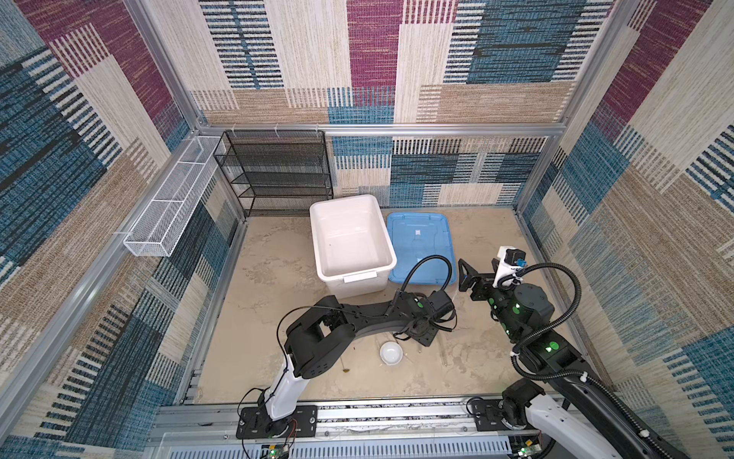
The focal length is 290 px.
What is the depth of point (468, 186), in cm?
121.1
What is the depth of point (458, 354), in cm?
85.7
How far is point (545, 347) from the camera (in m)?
0.535
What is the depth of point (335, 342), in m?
0.482
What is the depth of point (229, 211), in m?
1.182
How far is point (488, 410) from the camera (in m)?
0.748
